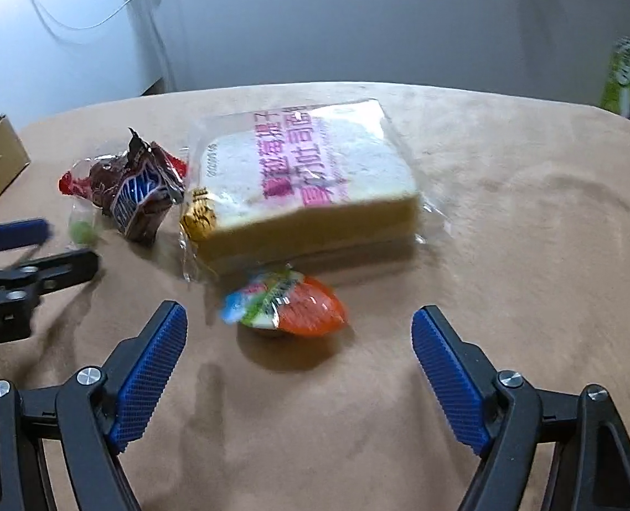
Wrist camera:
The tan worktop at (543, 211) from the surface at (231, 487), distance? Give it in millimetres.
201 millimetres

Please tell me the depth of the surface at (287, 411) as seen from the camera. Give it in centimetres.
11.7 centimetres

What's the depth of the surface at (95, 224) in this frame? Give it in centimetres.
19.0 centimetres

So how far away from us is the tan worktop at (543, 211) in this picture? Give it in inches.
6.4 inches

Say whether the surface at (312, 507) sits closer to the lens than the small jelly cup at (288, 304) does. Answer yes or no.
yes

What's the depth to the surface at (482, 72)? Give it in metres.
0.577 metres

